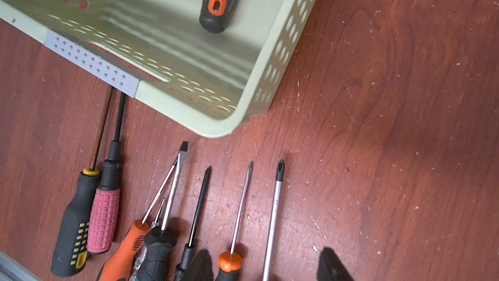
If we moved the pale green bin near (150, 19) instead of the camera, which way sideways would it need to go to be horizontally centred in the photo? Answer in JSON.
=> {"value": "right"}
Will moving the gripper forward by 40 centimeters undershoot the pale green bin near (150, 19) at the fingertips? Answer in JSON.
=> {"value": false}
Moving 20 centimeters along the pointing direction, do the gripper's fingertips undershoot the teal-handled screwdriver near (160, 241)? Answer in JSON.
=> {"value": false}
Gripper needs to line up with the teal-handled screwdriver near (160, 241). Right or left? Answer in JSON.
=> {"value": "left"}
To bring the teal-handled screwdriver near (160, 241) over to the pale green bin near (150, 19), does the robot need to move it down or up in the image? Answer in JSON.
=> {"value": "up"}
